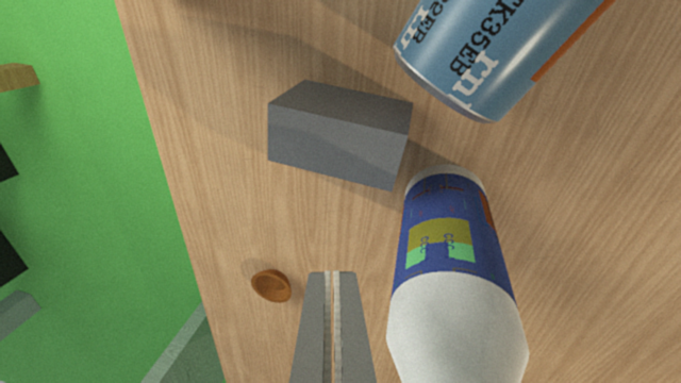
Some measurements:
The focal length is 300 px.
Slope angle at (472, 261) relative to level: 90 degrees
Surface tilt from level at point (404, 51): 55 degrees
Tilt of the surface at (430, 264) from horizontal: 90 degrees
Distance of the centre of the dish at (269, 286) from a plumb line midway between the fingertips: 24 cm
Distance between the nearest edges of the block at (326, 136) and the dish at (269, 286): 18 cm
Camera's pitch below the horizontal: 55 degrees
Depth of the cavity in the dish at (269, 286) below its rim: 1 cm
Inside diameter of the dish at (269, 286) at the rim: 4 cm
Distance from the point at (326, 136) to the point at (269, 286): 26 cm
